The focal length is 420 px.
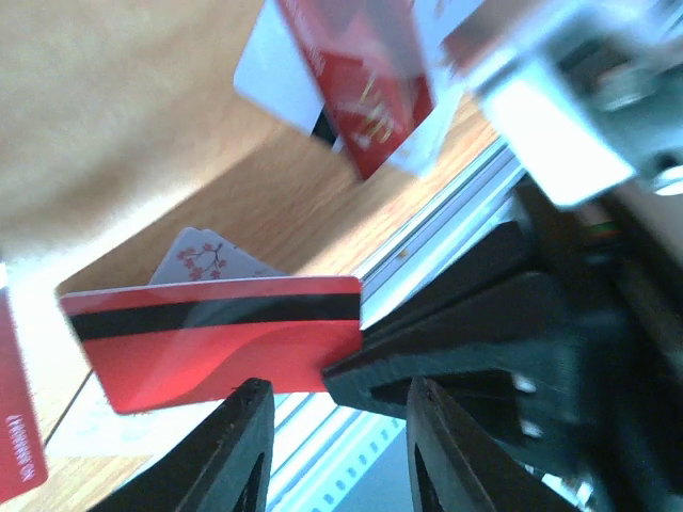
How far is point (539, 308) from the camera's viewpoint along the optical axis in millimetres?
98

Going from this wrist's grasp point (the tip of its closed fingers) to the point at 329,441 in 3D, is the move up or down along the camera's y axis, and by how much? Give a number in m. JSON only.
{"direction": "down", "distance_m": 0.078}

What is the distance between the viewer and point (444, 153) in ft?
0.710

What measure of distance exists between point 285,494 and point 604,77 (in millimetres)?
249

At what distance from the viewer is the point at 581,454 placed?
0.368ft

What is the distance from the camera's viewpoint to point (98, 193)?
0.113m

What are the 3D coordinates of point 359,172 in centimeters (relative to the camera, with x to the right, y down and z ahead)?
(0.9, -3.4, 17.8)

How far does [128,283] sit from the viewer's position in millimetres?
129

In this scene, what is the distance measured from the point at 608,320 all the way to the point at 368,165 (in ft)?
0.373

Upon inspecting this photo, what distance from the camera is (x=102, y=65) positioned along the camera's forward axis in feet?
0.336

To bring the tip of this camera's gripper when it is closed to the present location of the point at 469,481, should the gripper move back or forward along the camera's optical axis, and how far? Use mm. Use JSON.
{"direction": "back", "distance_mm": 36}

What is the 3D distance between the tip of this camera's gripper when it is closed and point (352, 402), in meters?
0.047

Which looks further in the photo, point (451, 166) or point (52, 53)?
point (451, 166)

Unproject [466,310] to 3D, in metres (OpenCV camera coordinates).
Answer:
(0.035, 0.016, 0.114)

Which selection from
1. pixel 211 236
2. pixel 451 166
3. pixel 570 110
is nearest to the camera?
pixel 570 110

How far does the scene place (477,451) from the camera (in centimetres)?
6.2

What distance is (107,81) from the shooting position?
0.343 feet

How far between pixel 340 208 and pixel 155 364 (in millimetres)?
97

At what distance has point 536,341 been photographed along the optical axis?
94mm

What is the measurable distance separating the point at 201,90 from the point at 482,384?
128 mm

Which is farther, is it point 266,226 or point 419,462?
point 266,226

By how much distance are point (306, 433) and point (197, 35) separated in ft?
0.650

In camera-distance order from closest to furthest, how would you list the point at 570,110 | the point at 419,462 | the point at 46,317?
the point at 570,110 < the point at 419,462 < the point at 46,317

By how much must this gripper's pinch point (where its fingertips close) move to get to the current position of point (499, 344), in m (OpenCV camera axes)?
(0.038, -0.012, 0.004)

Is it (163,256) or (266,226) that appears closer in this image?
(163,256)

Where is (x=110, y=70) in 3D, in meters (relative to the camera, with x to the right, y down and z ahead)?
(-0.057, -0.046, 0.104)
